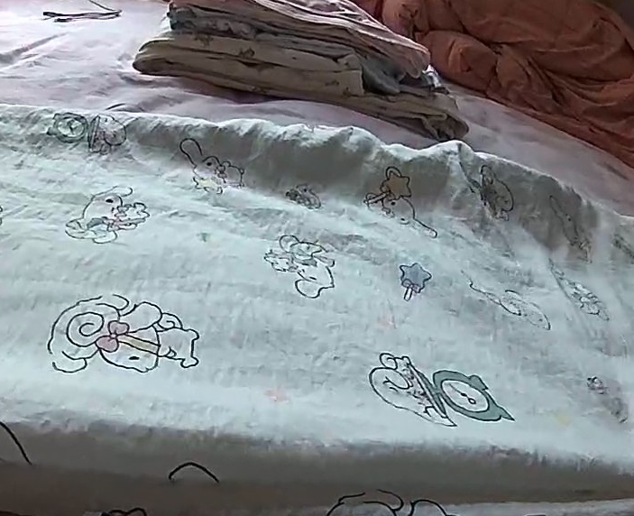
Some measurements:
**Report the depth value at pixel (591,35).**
Pixel (591,35) sits about 1071 millimeters away.

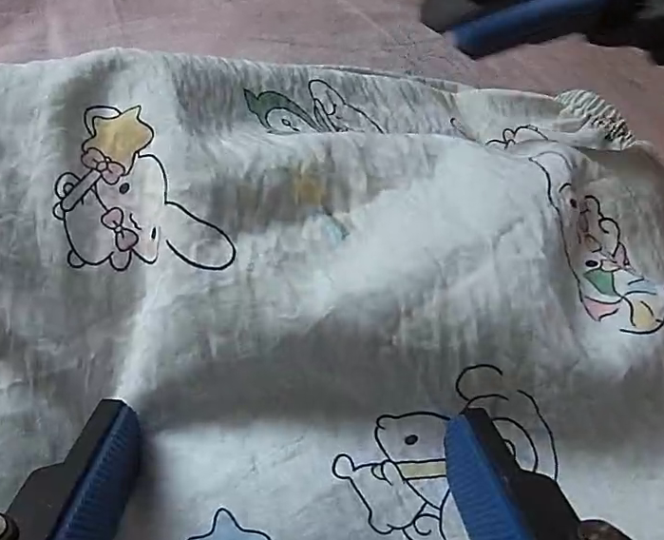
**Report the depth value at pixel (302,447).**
Pixel (302,447) sits about 112 millimeters away.

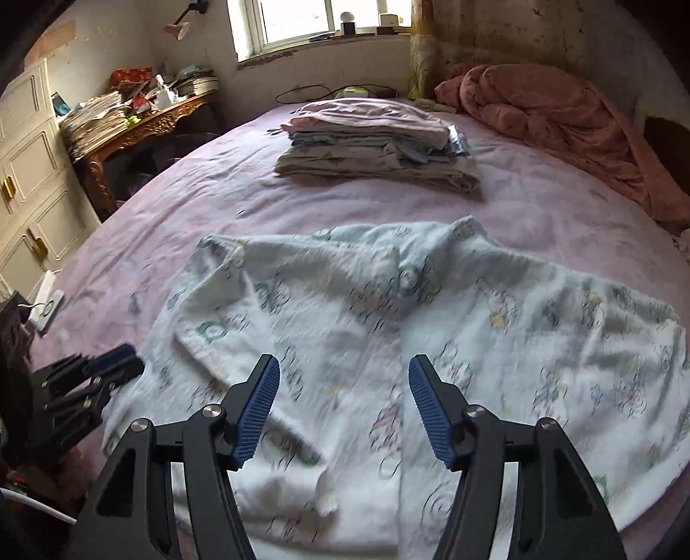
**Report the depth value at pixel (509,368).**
Pixel (509,368) sits about 172 millimeters away.

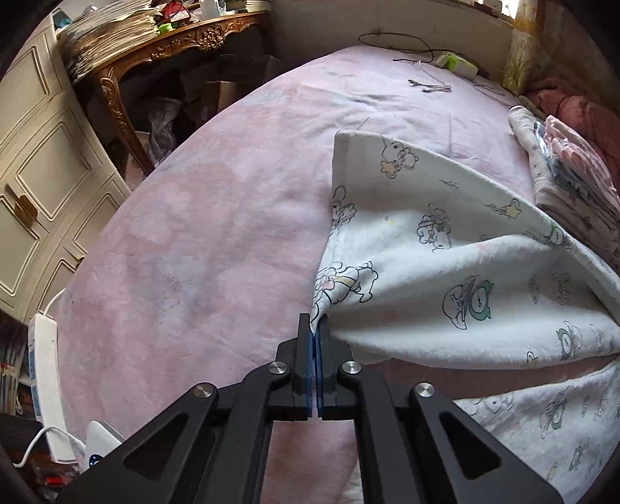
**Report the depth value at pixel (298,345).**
Pixel (298,345) sits about 95 millimeters away.

